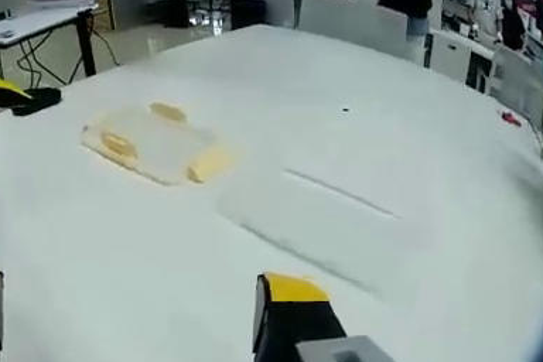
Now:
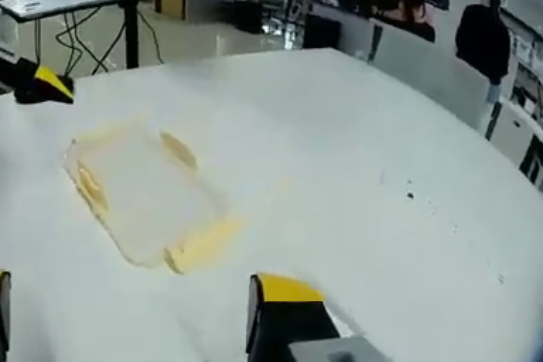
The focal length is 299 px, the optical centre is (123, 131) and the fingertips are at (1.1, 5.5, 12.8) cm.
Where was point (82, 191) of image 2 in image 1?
[108, 154]
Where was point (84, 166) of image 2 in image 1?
[109, 133]
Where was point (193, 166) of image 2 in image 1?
[183, 120]
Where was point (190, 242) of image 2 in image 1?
[201, 163]
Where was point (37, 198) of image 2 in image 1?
[70, 170]
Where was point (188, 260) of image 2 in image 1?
[204, 173]
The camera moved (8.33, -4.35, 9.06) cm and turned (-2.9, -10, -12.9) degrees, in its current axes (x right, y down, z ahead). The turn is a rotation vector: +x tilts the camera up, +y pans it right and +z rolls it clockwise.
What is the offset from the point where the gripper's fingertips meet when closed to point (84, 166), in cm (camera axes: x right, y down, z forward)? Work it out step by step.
In image 1: (109, 133)
Lens distortion: small
Corrected for the turn = (109, 133) rotated by (2.9, 10, 12.9) degrees = (163, 121)
Disparity in x = 163 - 84 = 79 px
Pixels from centre = 163 - 123 = 40 px
Depth = (focal length * move right - pixels from centre * move ahead) / disparity = (299 * 8.33 - 40 * 9.06) / 79 = (2490.67 - 362.4) / 79 = 2128.27 / 79 = 26.9 cm
Right of the camera = (x - centre x) * depth / focal length = (84 - 123) * 26.9 / 299 = -3.5 cm
Down from the camera = (y - centre y) * depth / focal length = (166 - 131) * 26.9 / 299 = 3.1 cm
Offset = (right, down, depth) - fingertips = (-3.5, 3.1, 26.9) - (1.1, 5.5, 12.8) = (-4.6, -2.4, 14.1) cm
Between the fingers? no
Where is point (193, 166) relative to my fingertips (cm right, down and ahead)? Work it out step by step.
In image 1: (183, 120)
Lens distortion: small
Corrected for the turn = (183, 120) rotated by (2.9, 10, 12.9) degrees = (242, 124)
Disparity in x = 242 - 193 = 49 px
Pixels from centre = 242 - 123 = 119 px
Depth = (focal length * move right - pixels from centre * move ahead) / disparity = (299 * 8.33 - 119 * 9.06) / 49 = (2490.67 - 1078.14) / 49 = 1412.53 / 49 = 28.8 cm
Right of the camera ~ 6.9 cm
Down from the camera ~ 3.4 cm
Offset = (right, down, depth) - fingertips = (6.9, 3.4, 28.8) - (1.1, 5.5, 12.8) = (5.8, -2.1, 16.0) cm
Between the fingers? no
